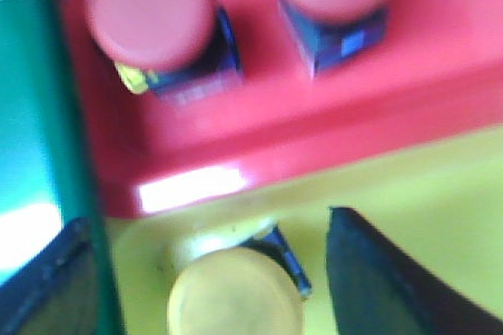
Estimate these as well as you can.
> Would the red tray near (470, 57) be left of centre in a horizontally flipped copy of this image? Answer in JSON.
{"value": "yes"}
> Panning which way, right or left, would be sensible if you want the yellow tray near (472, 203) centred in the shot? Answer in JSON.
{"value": "right"}
